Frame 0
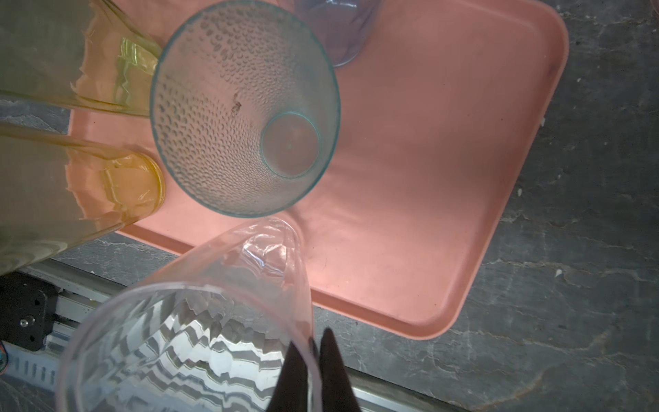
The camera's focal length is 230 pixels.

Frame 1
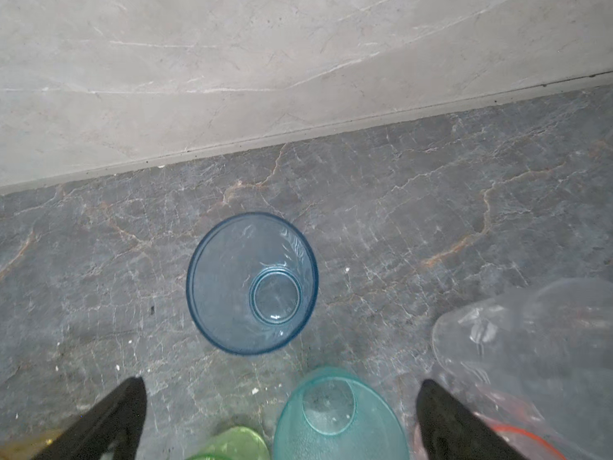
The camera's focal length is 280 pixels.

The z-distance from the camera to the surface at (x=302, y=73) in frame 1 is 0.29 m.
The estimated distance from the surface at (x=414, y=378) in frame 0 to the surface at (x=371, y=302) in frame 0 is 0.09 m.
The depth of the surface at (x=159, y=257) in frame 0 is 0.23 m.
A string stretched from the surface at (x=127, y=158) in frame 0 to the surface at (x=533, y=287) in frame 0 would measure 0.37 m.
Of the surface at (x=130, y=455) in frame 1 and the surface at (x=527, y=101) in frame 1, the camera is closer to the surface at (x=130, y=455) in frame 1.
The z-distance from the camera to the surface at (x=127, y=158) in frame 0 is 0.19 m.
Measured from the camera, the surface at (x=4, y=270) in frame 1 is 0.31 m away.
